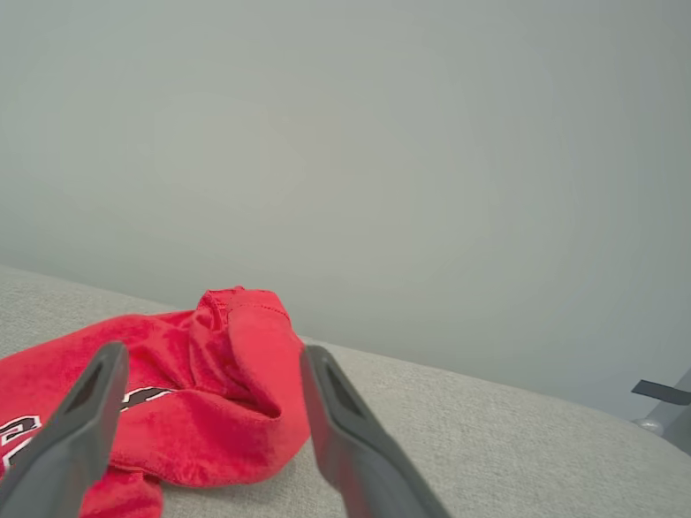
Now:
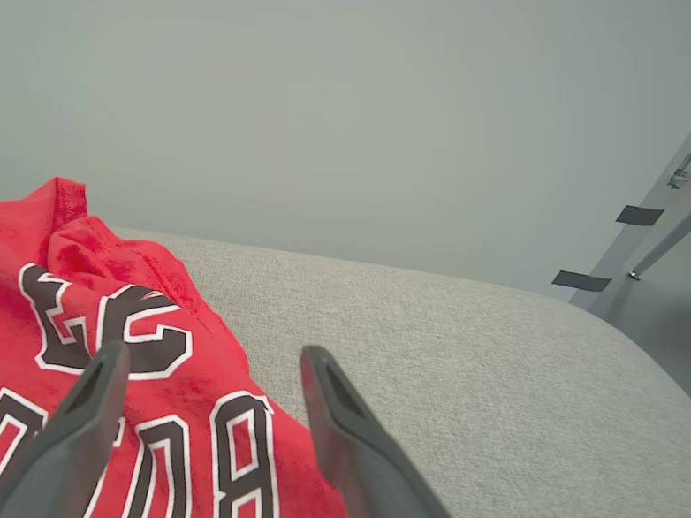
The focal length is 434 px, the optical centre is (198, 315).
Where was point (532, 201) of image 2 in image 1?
[611, 307]
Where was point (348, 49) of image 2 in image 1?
[417, 150]
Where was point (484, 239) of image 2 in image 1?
[556, 341]
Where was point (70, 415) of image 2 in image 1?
on the gripper
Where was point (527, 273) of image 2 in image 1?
[603, 379]
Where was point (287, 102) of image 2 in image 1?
[352, 194]
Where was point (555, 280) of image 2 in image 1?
[635, 389]
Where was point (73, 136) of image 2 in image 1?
[144, 210]
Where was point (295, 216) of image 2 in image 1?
[353, 300]
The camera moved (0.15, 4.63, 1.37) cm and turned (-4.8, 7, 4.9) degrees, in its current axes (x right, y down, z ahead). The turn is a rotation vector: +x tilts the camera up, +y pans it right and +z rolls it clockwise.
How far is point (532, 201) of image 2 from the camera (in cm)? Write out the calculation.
In image 1: (611, 307)
Lens distortion: too large to triangulate
Depth ≈ 48.3 cm
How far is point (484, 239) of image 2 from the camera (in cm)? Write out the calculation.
In image 1: (556, 341)
Lens distortion: too large to triangulate
Depth ≈ 52.2 cm
